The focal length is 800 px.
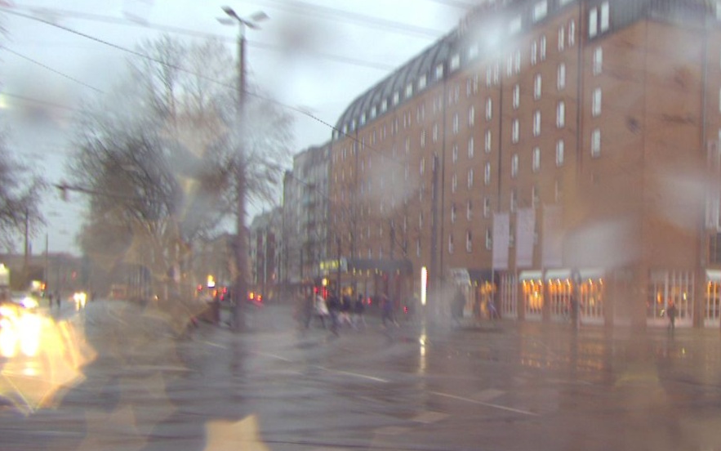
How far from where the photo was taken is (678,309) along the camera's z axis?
5342cm

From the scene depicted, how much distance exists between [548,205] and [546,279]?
31.5 ft

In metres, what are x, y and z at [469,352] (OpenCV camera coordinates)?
(5.84, 6.56, 42.62)

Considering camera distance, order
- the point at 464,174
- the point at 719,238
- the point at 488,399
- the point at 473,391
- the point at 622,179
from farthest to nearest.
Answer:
1. the point at 464,174
2. the point at 622,179
3. the point at 719,238
4. the point at 473,391
5. the point at 488,399

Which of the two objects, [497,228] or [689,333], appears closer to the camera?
[689,333]

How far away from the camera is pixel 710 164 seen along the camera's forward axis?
5338 centimetres

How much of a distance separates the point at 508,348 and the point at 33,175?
53.9 m

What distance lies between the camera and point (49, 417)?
9899mm

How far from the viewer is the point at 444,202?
259 feet

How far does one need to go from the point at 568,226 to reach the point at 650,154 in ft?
27.8

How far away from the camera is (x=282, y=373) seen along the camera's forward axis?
3412cm

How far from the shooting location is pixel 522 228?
184 ft

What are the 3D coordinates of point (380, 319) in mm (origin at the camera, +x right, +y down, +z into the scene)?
(1104, 5003, 44503)

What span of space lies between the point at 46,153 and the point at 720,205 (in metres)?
55.8

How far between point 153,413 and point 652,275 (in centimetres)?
4775

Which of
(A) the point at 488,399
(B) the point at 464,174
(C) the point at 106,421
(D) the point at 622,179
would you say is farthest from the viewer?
(B) the point at 464,174

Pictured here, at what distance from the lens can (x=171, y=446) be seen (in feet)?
26.5

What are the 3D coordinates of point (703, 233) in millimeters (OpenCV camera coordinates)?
(23375, 481, 53829)

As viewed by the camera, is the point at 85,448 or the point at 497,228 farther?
the point at 497,228

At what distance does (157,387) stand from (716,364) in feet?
144

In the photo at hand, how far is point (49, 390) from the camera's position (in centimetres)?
1258

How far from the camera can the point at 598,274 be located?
54454 millimetres

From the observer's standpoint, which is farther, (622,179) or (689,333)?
(622,179)
